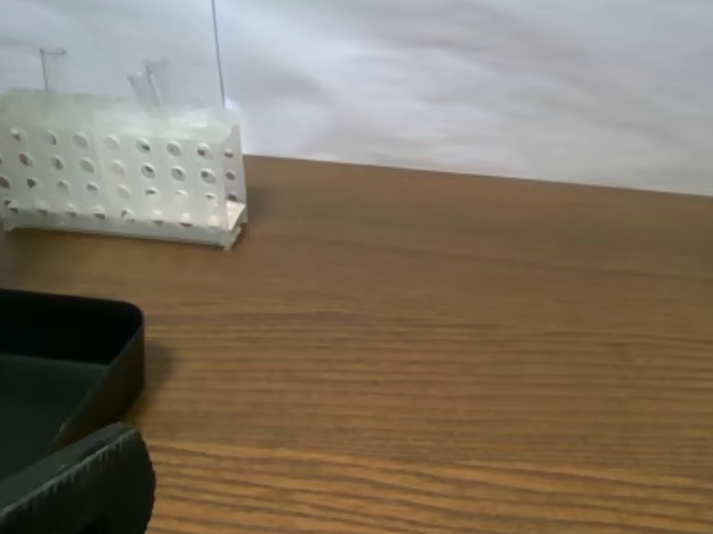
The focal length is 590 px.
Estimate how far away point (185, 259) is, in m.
0.449
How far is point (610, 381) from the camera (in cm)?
37.5
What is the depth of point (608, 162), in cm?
61.9
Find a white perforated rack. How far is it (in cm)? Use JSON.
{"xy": [102, 165], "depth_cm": 43.2}
